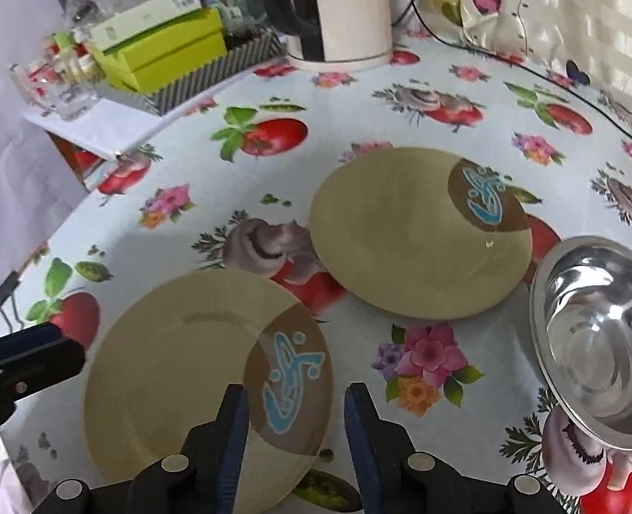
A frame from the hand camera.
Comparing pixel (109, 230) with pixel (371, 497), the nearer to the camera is pixel (371, 497).
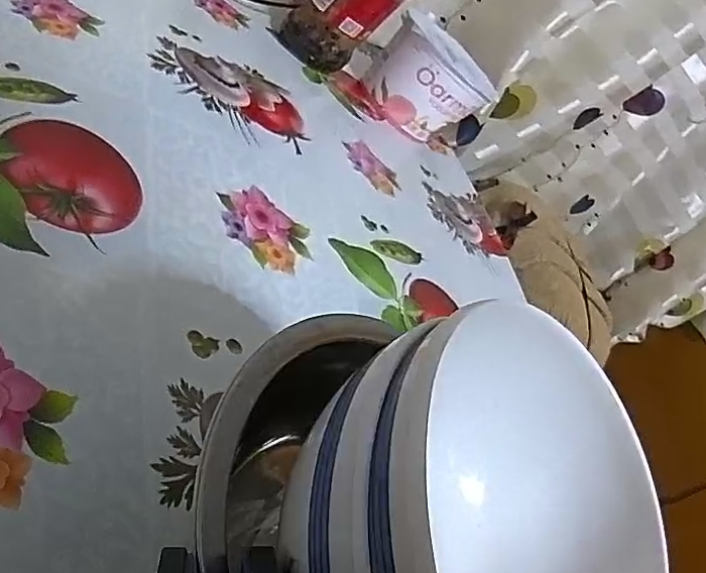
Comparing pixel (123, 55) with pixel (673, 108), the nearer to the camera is pixel (123, 55).
